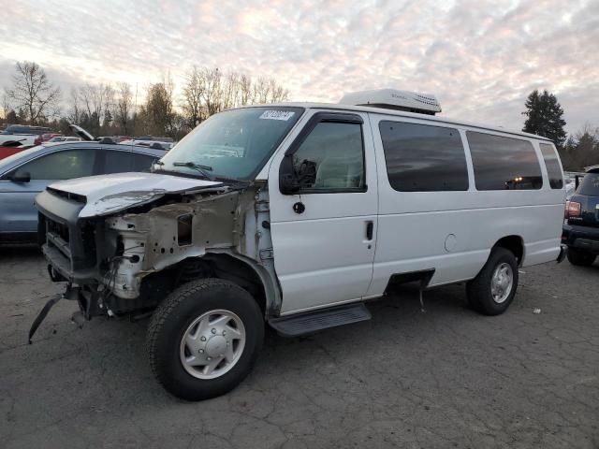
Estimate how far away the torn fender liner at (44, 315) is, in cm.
343.9
